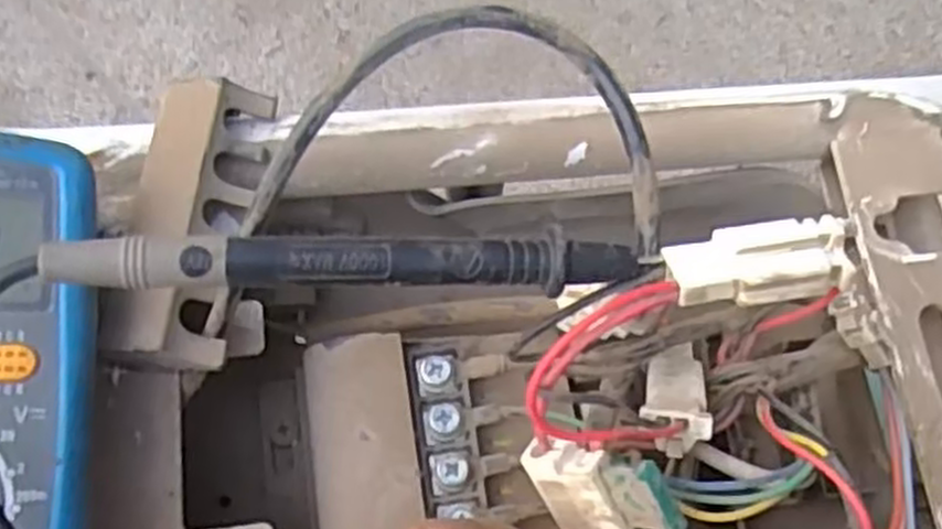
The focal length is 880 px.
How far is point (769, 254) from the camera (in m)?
0.175
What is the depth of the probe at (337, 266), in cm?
16.8
